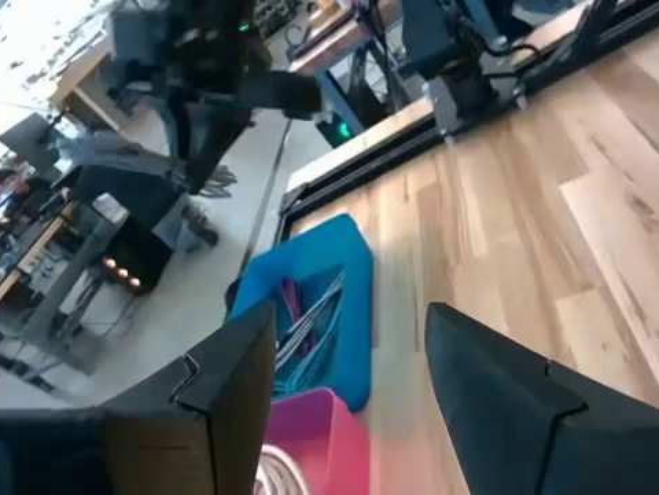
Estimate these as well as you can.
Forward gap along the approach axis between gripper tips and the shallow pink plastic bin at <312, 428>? 26.1 centimetres
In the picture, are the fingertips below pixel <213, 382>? No
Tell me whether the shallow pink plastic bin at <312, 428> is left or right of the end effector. Left
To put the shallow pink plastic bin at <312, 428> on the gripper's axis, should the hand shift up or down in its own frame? Down
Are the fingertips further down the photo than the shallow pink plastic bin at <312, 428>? No
